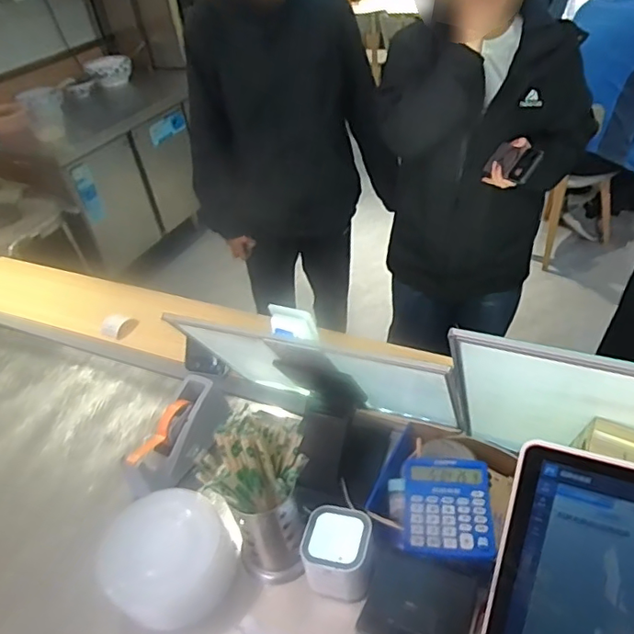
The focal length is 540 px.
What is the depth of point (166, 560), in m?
0.71
